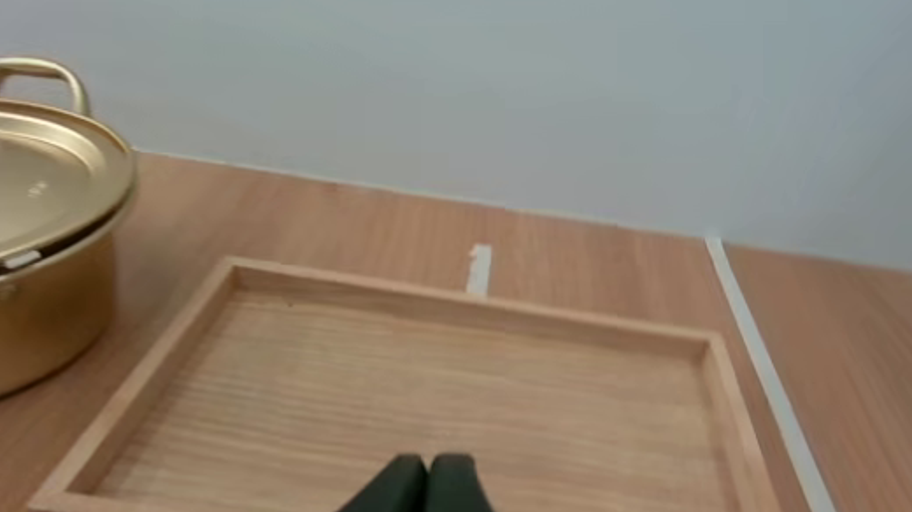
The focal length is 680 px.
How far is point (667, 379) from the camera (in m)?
0.342
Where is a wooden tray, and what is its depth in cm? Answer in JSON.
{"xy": [292, 379], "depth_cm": 30.3}
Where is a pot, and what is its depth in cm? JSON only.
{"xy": [39, 177], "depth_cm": 29.0}
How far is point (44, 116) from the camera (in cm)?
33.5
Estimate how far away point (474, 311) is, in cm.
34.9
